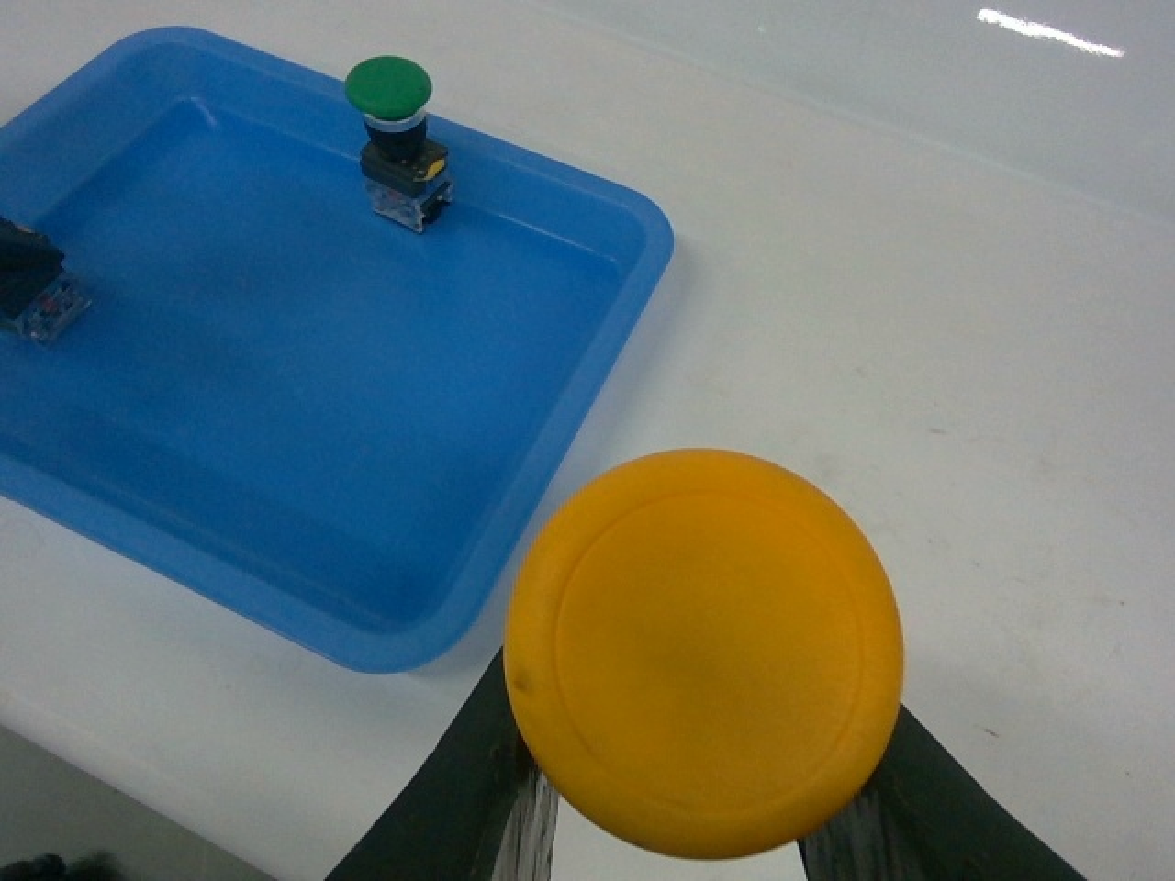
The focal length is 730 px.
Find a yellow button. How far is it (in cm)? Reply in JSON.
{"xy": [704, 632], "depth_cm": 6.7}
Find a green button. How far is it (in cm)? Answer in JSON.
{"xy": [390, 87], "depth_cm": 32.5}
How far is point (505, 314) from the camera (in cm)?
36.6
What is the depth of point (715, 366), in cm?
36.4
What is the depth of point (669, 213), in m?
0.411
